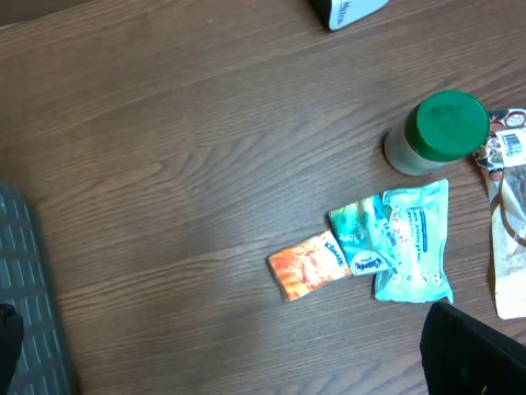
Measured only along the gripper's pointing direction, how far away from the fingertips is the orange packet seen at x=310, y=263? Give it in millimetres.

235 millimetres

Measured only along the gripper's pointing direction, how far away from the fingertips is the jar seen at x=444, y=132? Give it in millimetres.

254 millimetres

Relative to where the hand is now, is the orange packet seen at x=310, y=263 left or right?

right

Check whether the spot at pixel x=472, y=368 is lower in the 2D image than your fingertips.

yes

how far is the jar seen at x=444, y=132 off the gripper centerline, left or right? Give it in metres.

right: 0.219 metres

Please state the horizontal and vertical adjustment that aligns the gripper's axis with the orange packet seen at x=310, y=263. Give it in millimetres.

right: 105 millimetres and down: 154 millimetres

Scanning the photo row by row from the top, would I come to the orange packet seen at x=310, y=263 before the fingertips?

yes

